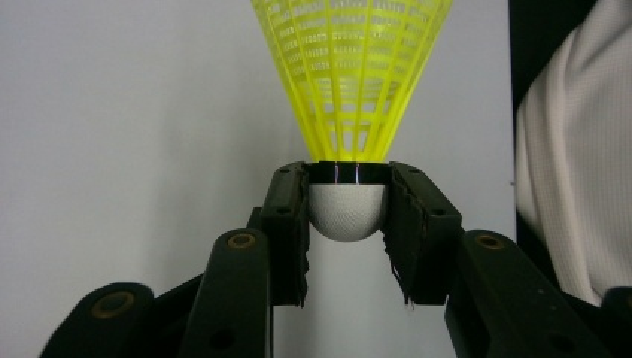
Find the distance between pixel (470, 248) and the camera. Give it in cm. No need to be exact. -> Its depth is about 7 centimeters.
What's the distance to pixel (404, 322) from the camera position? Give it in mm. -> It's 179 millimeters away.
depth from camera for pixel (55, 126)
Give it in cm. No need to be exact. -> Somewhere near 20 centimeters.
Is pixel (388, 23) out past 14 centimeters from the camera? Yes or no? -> No.
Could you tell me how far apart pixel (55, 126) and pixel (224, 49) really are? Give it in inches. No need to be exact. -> That's roughly 5 inches.
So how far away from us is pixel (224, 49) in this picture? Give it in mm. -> It's 206 millimeters away.
